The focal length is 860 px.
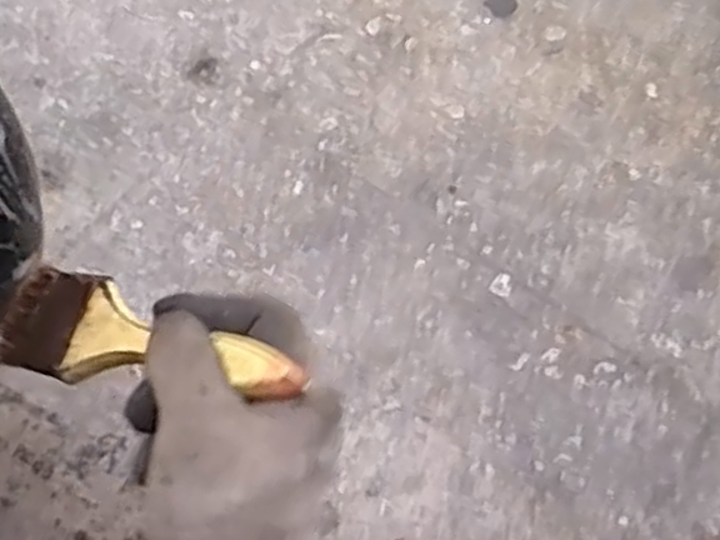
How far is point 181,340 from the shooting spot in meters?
0.325

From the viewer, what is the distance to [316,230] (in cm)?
69.7

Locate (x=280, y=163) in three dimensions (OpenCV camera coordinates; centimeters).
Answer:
(-6.7, -9.0, 72.2)

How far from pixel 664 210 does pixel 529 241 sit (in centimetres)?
11.9

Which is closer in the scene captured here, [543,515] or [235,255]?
[543,515]

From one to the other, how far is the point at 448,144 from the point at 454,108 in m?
0.038

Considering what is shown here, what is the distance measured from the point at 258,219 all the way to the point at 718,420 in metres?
0.387

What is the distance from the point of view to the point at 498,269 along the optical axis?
0.685m

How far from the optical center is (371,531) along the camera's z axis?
1.964 feet

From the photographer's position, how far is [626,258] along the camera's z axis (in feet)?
2.261

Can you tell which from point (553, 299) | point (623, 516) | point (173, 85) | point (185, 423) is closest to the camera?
point (185, 423)

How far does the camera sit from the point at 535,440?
2.053 ft

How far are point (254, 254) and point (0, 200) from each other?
0.313 m

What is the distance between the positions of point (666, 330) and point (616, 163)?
0.508 feet

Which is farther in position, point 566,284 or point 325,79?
point 325,79

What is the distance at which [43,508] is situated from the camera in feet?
1.991

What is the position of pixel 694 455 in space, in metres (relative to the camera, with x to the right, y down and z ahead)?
(0.246, 0.136, 0.630)

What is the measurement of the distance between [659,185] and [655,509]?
0.268 m

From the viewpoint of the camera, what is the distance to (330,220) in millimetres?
702

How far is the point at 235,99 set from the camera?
0.755 m

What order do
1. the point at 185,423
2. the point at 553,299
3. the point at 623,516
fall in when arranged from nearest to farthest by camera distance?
the point at 185,423 < the point at 623,516 < the point at 553,299

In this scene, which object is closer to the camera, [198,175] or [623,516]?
[623,516]

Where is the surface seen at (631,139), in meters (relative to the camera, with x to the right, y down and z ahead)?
(0.235, -0.113, 0.741)
